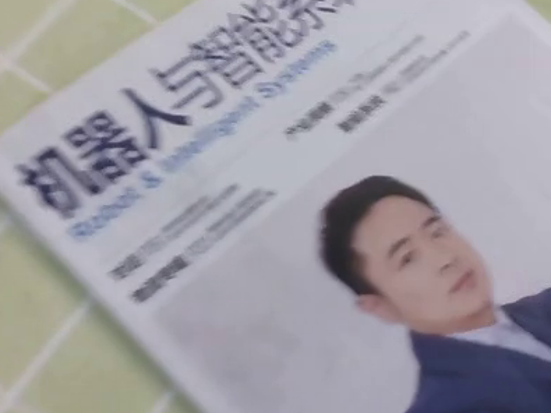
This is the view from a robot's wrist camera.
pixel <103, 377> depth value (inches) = 10.8
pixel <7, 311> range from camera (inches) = 11.0
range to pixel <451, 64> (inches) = 13.0
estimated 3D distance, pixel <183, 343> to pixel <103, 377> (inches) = 1.1
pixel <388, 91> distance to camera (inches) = 12.8
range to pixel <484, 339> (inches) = 11.4
